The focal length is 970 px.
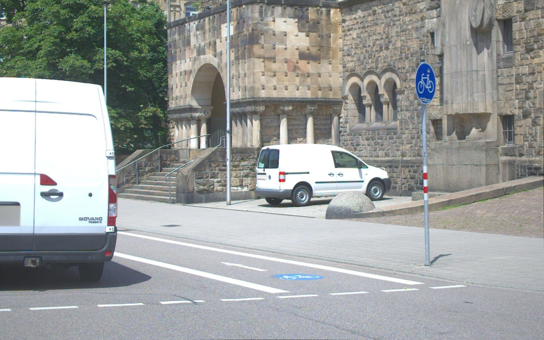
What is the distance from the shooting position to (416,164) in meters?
31.1

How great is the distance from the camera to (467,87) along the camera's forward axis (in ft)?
92.6

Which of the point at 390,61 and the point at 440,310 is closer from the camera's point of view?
the point at 440,310

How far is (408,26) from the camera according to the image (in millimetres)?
31612

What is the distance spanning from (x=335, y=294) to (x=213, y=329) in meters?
2.93

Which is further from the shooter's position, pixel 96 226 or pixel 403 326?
pixel 96 226

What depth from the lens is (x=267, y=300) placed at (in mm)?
11095

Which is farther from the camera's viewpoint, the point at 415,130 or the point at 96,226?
the point at 415,130

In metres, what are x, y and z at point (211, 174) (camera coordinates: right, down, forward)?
(-1.94, 0.26, 32.08)

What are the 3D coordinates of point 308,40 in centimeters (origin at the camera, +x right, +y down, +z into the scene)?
(133, -438, 3385)

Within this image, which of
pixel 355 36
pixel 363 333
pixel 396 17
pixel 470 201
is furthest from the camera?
pixel 355 36

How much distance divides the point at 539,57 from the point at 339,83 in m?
9.39

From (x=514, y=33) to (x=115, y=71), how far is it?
18.3m

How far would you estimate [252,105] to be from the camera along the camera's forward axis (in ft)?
110

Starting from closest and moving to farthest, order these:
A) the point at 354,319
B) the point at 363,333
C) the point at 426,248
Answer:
the point at 363,333 → the point at 354,319 → the point at 426,248

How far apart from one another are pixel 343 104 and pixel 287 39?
3145 mm

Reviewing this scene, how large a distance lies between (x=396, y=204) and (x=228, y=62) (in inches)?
378

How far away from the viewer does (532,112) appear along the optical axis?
26701 mm

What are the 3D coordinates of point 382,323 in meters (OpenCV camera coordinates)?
(1.11, 1.55, 9.60)

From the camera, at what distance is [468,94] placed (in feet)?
92.7

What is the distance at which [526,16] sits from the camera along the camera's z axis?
88.2 feet

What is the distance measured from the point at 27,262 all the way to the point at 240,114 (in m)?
24.1

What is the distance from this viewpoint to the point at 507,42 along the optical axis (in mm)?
27589
